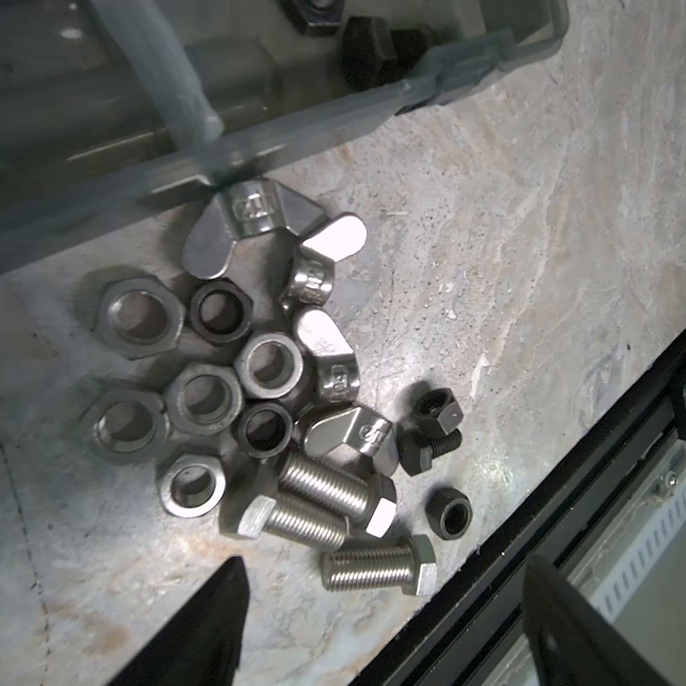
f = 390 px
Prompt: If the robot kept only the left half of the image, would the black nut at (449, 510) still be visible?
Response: No.

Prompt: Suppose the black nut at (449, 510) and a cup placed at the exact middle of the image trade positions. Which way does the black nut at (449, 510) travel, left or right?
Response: Left.

